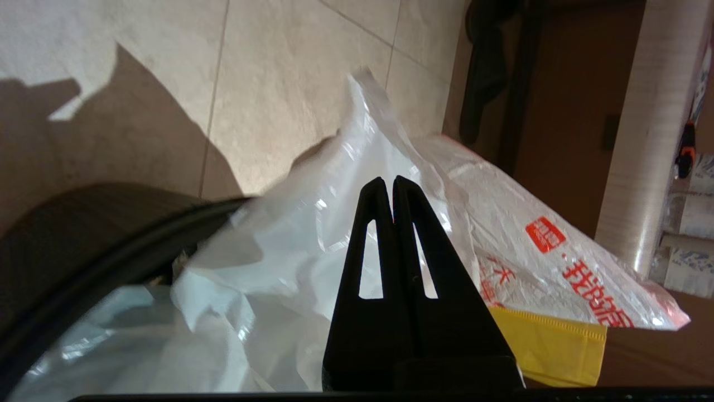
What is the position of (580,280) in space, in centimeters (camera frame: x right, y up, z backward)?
(23.5, -8.1, -38.1)

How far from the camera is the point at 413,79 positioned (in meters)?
0.67

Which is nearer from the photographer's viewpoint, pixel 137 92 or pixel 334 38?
pixel 137 92

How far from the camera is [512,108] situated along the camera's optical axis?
0.97m

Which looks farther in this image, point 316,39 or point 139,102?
point 316,39

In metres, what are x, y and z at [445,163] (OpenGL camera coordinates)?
(0.106, 0.049, -0.435)

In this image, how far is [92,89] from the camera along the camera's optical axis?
0.34 meters

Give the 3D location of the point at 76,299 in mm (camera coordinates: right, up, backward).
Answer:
(-100, -34, -129)

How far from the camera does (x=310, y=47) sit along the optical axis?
1.639 feet

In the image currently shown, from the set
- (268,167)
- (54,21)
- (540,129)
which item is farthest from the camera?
(540,129)

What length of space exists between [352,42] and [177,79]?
0.27 metres

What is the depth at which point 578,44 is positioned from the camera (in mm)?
873

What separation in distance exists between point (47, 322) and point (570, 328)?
25.77 inches

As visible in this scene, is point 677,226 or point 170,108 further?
point 677,226

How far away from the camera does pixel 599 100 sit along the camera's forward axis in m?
0.83

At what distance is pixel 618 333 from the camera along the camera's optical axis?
806 mm

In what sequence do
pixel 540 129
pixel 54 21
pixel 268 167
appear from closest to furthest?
pixel 54 21
pixel 268 167
pixel 540 129

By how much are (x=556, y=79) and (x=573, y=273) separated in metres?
0.70

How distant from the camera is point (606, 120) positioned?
2.693 feet

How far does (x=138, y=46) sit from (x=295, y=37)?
0.19m

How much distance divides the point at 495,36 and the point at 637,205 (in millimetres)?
474

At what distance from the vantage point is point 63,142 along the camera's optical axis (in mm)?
328

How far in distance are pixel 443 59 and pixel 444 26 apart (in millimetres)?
61
